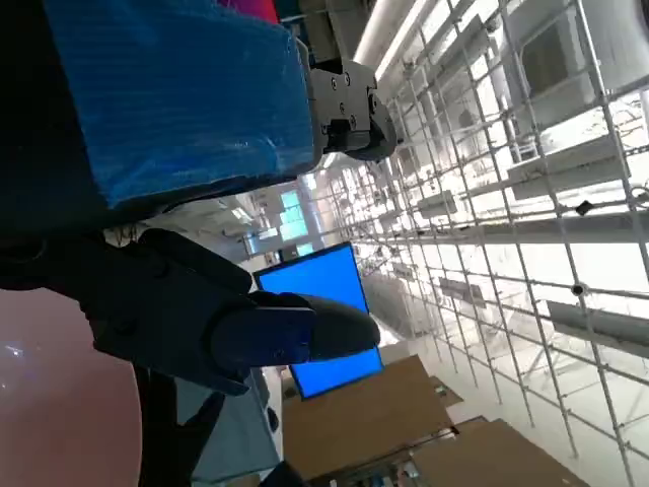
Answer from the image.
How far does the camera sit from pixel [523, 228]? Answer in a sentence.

The camera sees pixel [523, 228] at a depth of 355 cm.

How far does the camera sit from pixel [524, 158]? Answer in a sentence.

The camera sees pixel [524, 158] at a depth of 332 cm.

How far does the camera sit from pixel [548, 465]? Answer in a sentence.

The camera sees pixel [548, 465] at a depth of 306 cm.

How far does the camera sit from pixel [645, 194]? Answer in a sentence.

The camera sees pixel [645, 194] at a depth of 236 cm.

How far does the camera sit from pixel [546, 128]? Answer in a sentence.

The camera sees pixel [546, 128] at a depth of 296 cm.

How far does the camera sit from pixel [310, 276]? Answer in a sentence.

The camera sees pixel [310, 276] at a depth of 145 cm.

